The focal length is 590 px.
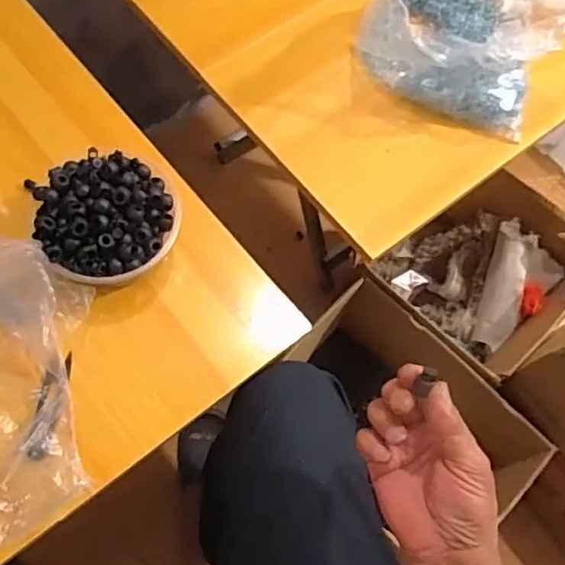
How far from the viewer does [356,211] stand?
2.158ft

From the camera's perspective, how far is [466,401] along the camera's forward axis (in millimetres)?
892

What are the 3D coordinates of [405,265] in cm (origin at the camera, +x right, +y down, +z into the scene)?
(21.2, -2.2, 110.3)

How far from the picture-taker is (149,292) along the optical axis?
1.959 ft

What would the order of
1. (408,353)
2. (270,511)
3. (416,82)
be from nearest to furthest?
(270,511), (416,82), (408,353)

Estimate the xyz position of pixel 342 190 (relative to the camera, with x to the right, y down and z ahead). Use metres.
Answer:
(0.059, -0.094, 0.667)

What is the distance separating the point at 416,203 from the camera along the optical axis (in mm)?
675

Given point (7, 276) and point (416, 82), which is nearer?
point (7, 276)

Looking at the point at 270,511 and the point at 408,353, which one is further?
the point at 408,353

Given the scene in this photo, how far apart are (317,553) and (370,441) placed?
5.44 inches

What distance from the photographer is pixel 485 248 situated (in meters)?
1.07

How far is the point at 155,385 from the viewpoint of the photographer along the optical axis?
0.56 m

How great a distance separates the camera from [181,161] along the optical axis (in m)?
1.25

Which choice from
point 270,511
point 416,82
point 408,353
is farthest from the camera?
point 408,353

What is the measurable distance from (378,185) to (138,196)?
0.27 metres

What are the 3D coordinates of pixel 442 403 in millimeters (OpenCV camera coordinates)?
(105, 85, 410)

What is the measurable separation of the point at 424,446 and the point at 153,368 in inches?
10.56

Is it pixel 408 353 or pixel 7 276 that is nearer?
pixel 7 276

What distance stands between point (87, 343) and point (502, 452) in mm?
625

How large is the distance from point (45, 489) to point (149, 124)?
88.9cm

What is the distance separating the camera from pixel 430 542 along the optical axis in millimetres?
409

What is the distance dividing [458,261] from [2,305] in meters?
0.78

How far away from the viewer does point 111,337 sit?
0.58 metres
